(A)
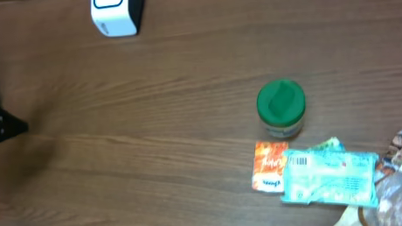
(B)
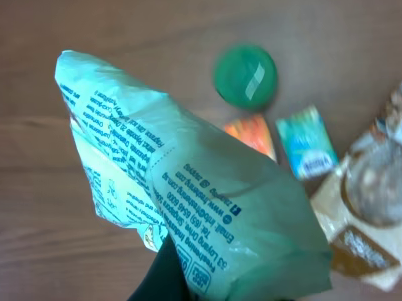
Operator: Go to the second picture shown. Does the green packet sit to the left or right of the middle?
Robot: Right
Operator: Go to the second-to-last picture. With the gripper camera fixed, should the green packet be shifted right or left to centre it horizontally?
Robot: Left
